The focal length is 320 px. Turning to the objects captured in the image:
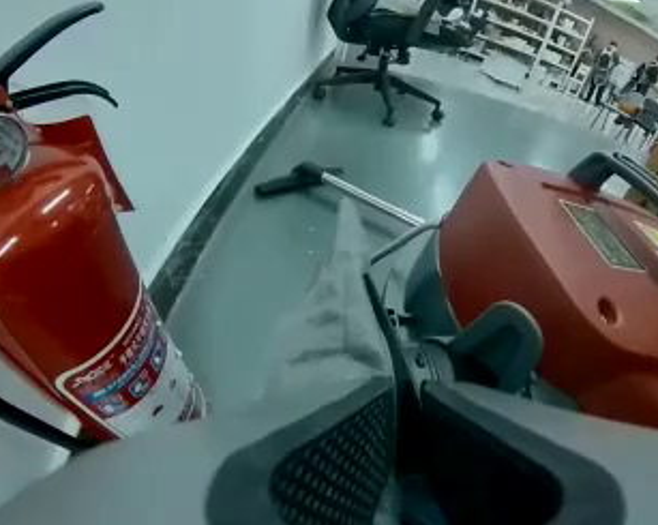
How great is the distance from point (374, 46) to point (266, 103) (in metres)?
0.724

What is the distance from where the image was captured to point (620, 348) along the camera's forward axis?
93 millimetres

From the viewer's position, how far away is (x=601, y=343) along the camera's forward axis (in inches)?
3.84

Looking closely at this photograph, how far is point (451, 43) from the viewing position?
113.3 centimetres

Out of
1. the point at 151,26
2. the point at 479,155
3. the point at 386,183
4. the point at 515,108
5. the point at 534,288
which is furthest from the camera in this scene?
the point at 515,108

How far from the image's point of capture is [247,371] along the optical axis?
52.0 cm

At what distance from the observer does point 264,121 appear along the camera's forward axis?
0.932 m

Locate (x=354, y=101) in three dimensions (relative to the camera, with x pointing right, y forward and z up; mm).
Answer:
(107, 1499, 805)

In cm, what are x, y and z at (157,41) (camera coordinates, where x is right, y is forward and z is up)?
(-24.2, 36.2, 28.1)

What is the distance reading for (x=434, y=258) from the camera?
0.669 ft

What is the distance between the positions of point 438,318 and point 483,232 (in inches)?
2.35

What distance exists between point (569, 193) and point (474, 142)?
1.438 metres

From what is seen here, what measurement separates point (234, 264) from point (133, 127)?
34.0 cm

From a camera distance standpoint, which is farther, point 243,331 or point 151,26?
point 243,331

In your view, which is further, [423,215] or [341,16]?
[341,16]

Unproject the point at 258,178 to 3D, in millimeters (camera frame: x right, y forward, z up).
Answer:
(-200, 888, 228)

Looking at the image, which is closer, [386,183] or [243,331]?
[243,331]

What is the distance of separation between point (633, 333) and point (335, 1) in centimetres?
158.1

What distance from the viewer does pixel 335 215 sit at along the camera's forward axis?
814 mm

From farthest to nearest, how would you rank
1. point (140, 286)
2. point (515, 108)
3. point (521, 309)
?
point (515, 108) > point (140, 286) > point (521, 309)

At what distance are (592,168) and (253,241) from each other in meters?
0.651

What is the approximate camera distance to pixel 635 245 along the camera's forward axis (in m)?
0.144

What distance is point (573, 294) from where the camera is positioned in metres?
0.107
